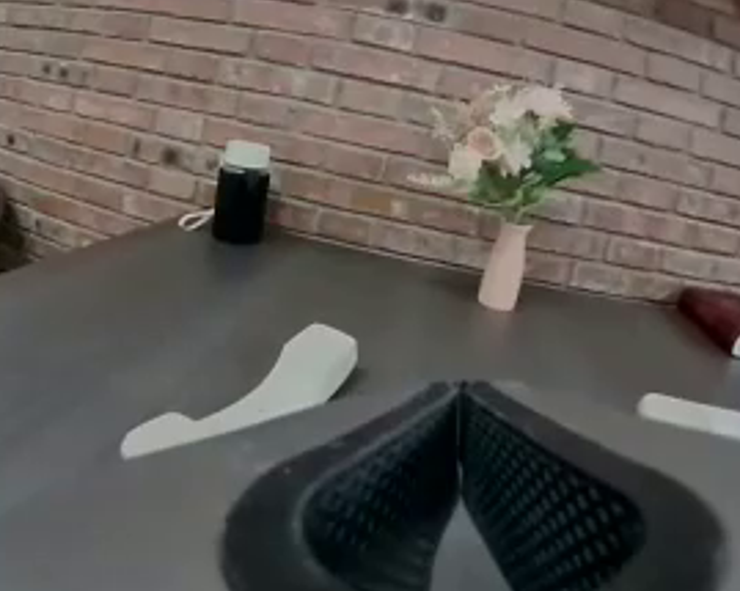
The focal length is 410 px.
Between point (518, 369) and point (309, 202), the one lying at greater depth is point (309, 202).
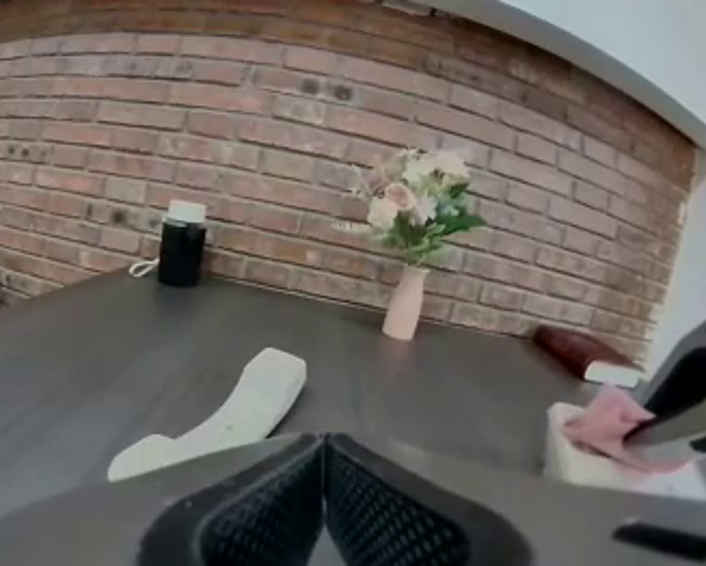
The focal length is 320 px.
Between point (374, 398) and point (46, 199), the one lying at greater depth is point (46, 199).
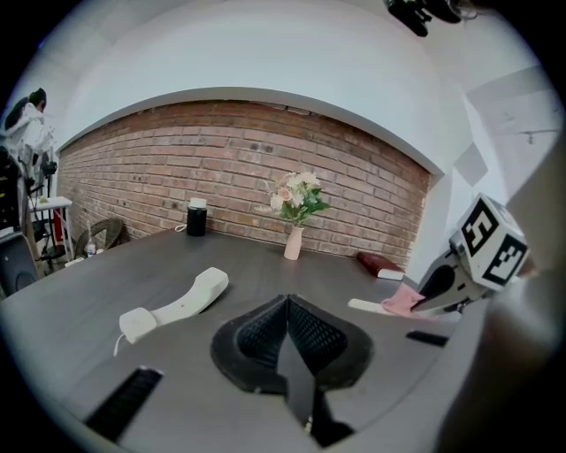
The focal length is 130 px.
Between point (331, 286) and point (305, 243), the one lying at greater depth is point (305, 243).
